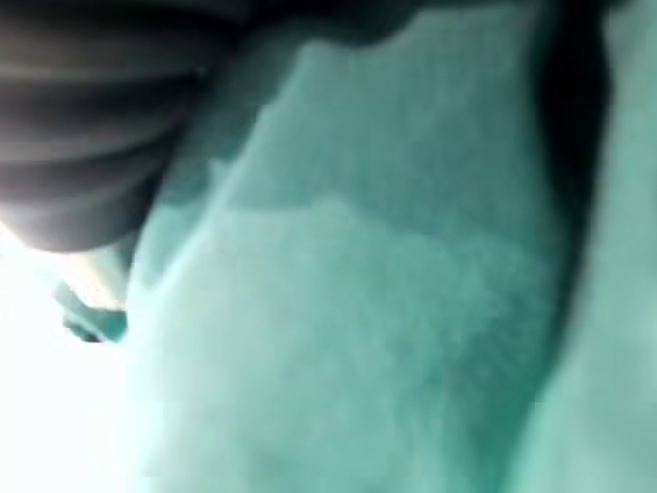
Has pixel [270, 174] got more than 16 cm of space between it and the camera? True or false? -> false
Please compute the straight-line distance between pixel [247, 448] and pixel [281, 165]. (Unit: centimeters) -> 6.5 cm
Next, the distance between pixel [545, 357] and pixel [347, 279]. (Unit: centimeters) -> 4.6 cm
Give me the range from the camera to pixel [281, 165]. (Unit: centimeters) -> 8.5 cm
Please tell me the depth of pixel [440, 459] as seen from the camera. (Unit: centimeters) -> 7.8 cm
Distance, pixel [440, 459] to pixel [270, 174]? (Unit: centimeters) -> 7.5 cm
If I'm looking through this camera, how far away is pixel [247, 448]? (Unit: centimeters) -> 7.5 cm
